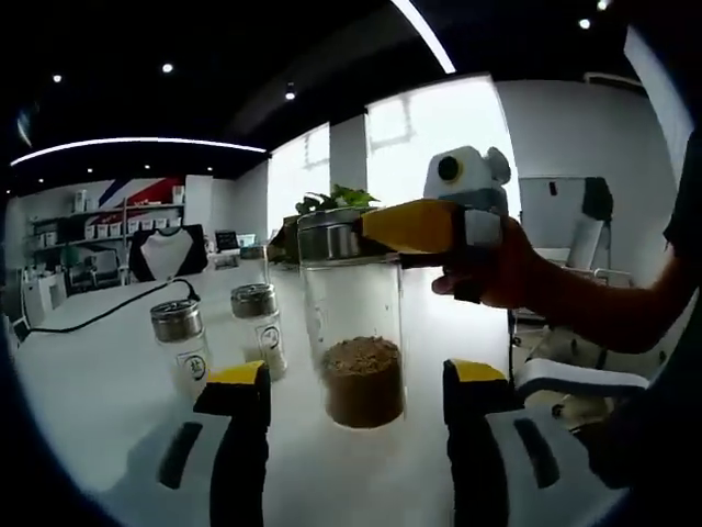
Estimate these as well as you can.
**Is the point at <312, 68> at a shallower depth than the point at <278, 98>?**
Yep

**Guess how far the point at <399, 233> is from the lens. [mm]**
104

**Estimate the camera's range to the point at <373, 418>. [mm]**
118

